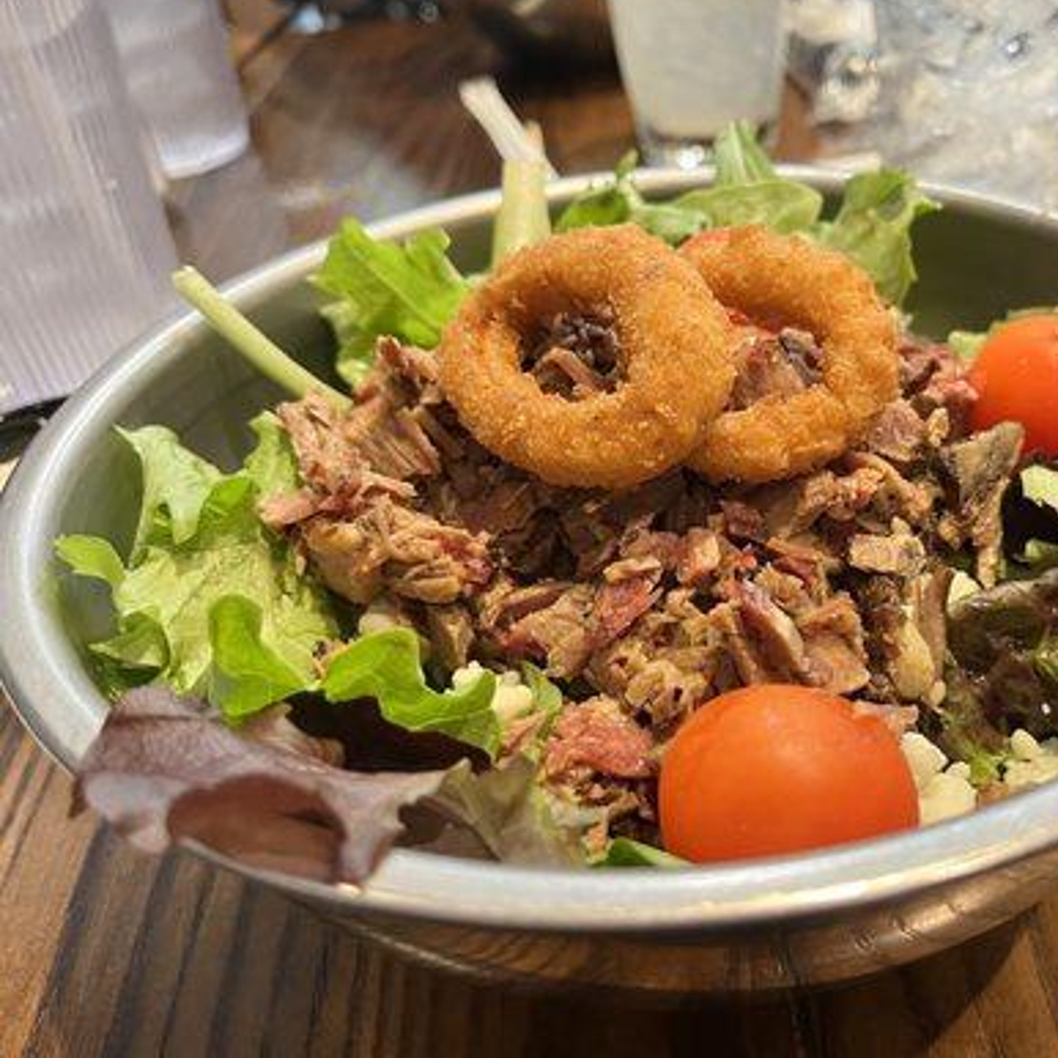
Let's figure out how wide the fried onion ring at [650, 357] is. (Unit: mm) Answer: 46
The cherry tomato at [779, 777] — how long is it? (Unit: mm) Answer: 34
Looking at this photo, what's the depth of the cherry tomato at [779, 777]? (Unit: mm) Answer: 260
